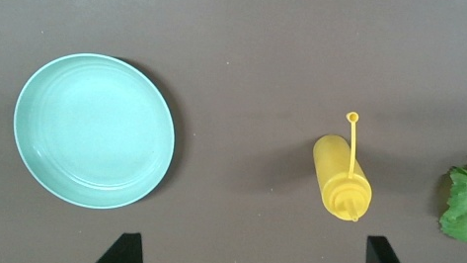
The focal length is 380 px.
Along the gripper's forward direction, how far do the fingertips have left to the yellow squeeze bottle (m)? Answer: Approx. 0.186 m.
Along the gripper's forward direction, how far do the fingertips have left to the mint green plate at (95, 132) (m)? Answer: Approx. 0.331 m.
how far is the mint green plate off the gripper centerline, left or right (m)? Answer: Left by 0.229 m.
aligned with the yellow squeeze bottle within 0.05 m? Answer: No.
